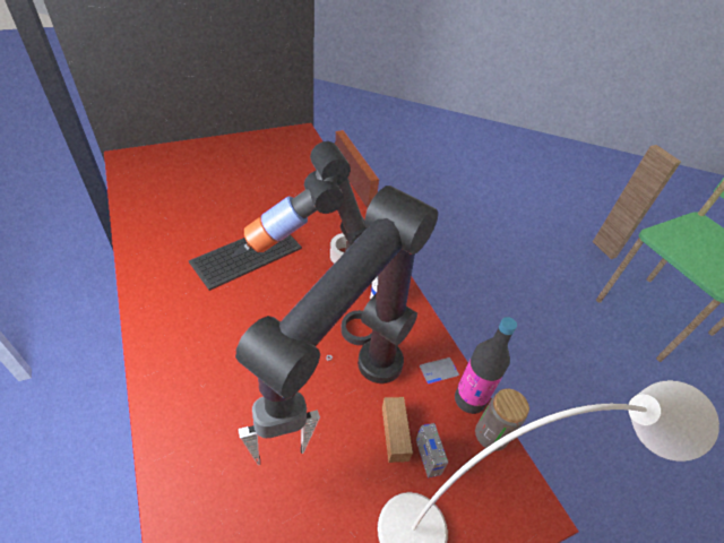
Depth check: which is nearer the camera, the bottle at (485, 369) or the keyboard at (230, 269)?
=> Comparing the bottle at (485, 369) and the keyboard at (230, 269), the smaller distance from the camera belongs to the bottle.
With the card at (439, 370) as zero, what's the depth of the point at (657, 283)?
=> How much farther the point at (657, 283) is than the card at (439, 370) from the camera: 133.6cm.
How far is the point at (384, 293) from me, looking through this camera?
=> From where the picture was taken, the point at (384, 293) is about 90.3cm away.
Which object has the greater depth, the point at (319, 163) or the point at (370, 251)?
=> Comparing how far the point at (319, 163) and the point at (370, 251) are from the camera, the farther is the point at (319, 163).
